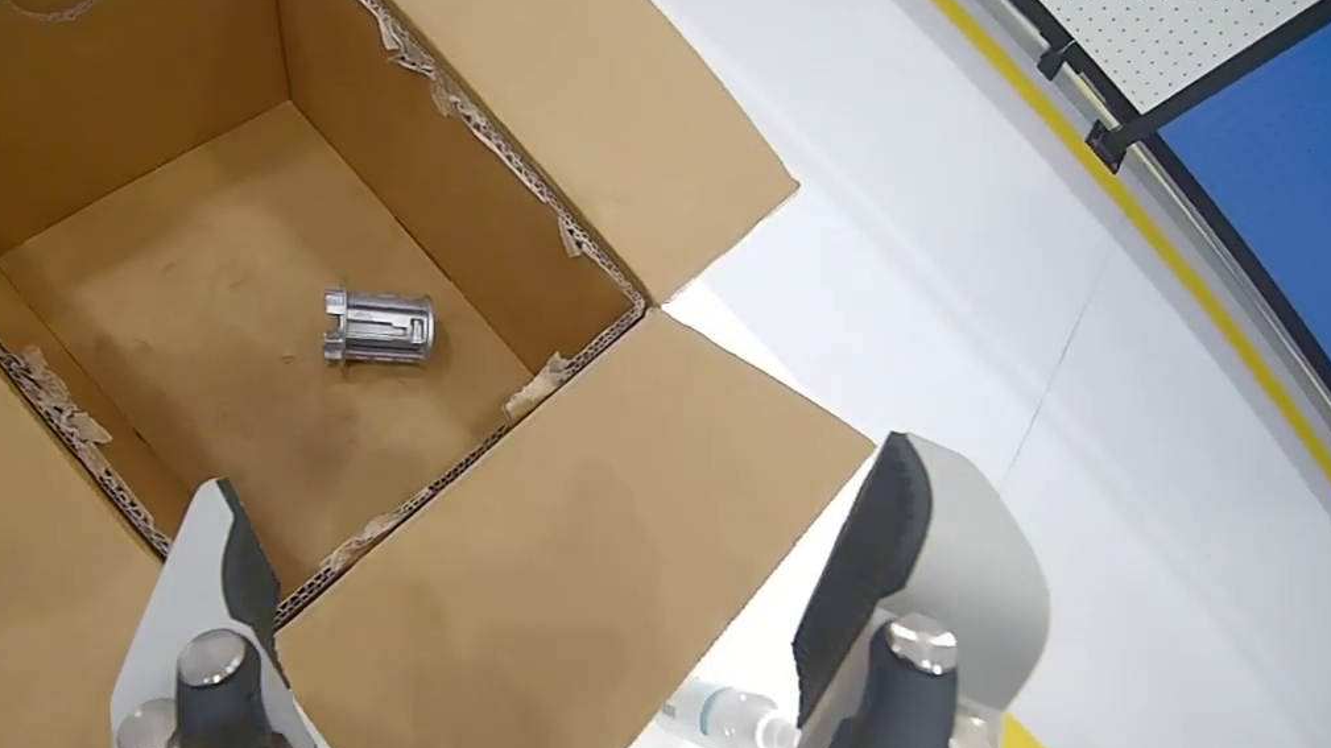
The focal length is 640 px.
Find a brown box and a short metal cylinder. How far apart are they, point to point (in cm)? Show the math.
Brown box: pixel (132, 90), depth ≈ 35.7 cm
Short metal cylinder: pixel (372, 327), depth ≈ 39.1 cm
Offset across the image ≈ 19.2 cm
Depth offset = 39.1 - 35.7 = 3.4 cm
Total distance = √(offset across the image² + depth offset²) = √(19.2² + 3.4²) = 19.5 cm
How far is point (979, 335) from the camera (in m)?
1.432
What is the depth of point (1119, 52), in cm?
161.9
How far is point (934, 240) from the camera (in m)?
1.465
